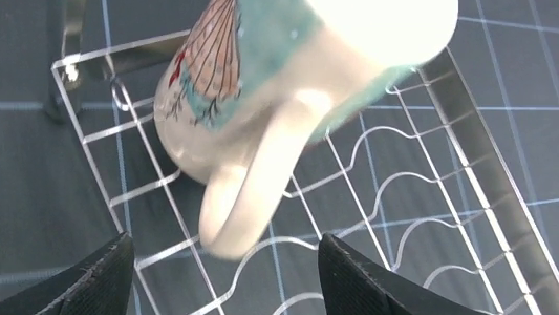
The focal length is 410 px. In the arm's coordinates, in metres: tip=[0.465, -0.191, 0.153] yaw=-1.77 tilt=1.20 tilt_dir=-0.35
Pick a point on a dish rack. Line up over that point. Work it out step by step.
Dish rack: at (466, 192)
Going straight down, the gripper lands at: (153, 281)
Offset right in the image: about 0.299 m
Offset up in the image: about 0.093 m
Image right, in the arm's axes = (cos(yaw), sin(yaw)) = (cos(-1.77), sin(-1.77)) = (-0.198, -0.980)
Image up, in the arm's axes = (-sin(yaw), cos(yaw)) = (0.980, -0.198)
Move = offset right * image right + offset up * image up = 0.299 * (-0.198, -0.980) + 0.093 * (0.980, -0.198) = (0.032, -0.311) m
Target = tip + move = (0.465, -0.191) + (0.032, -0.311) = (0.497, -0.502) m
Distance to move = sqrt(0.032^2 + (-0.311)^2) = 0.313 m
Lined up already (within 0.02 m)? 0.313 >= 0.02, so no
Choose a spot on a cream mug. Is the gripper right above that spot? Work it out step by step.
Cream mug: at (309, 27)
Going straight down, the gripper lands at: (153, 281)
Offset right in the image: about 0.009 m
Offset up in the image: about 0.061 m
Image right, in the arm's axes = (cos(yaw), sin(yaw)) = (cos(-1.77), sin(-1.77)) = (-0.198, -0.980)
Image up, in the arm's axes = (-sin(yaw), cos(yaw)) = (0.980, -0.198)
Move = offset right * image right + offset up * image up = 0.009 * (-0.198, -0.980) + 0.061 * (0.980, -0.198) = (0.058, -0.021) m
Target = tip + move = (0.465, -0.191) + (0.058, -0.021) = (0.523, -0.212) m
Distance to move = sqrt(0.058^2 + (-0.021)^2) = 0.062 m
Lined up (within 0.02 m)? 0.062 >= 0.02, so no
